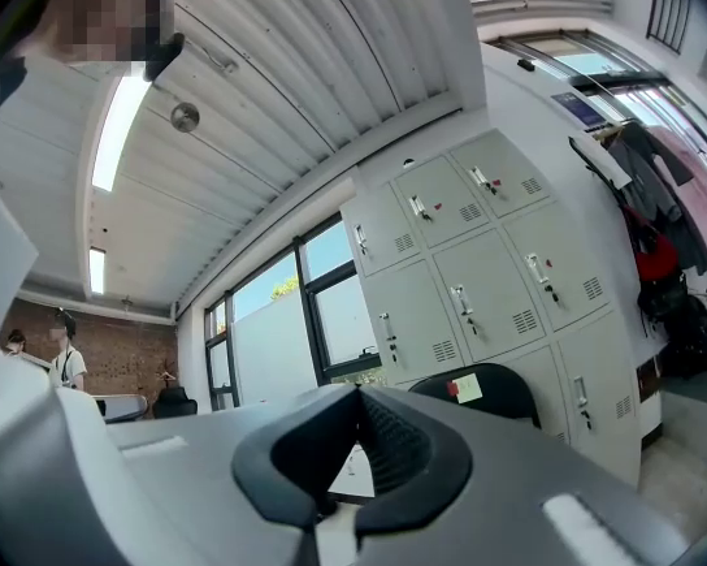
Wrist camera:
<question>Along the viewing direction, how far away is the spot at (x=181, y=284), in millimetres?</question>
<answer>Depth: 2785 mm.</answer>
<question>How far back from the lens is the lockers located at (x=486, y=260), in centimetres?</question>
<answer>Depth: 59.8 cm.</answer>
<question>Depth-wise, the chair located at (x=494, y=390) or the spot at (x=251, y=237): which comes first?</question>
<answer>Pretty sure it's the chair located at (x=494, y=390).</answer>
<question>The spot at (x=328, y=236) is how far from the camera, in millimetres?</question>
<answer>Roughly 2063 mm from the viewpoint.</answer>
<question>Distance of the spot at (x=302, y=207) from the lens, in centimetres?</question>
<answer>Looks like 187.7 cm.</answer>
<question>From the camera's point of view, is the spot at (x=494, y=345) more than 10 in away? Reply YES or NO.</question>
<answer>YES</answer>
